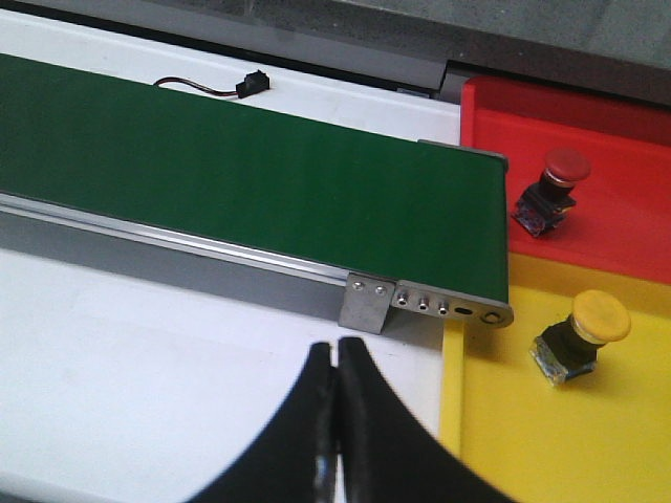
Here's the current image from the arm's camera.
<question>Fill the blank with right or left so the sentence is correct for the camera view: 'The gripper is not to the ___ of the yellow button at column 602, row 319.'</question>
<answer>Right</answer>
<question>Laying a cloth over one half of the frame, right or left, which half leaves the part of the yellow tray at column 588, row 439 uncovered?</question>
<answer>Left</answer>
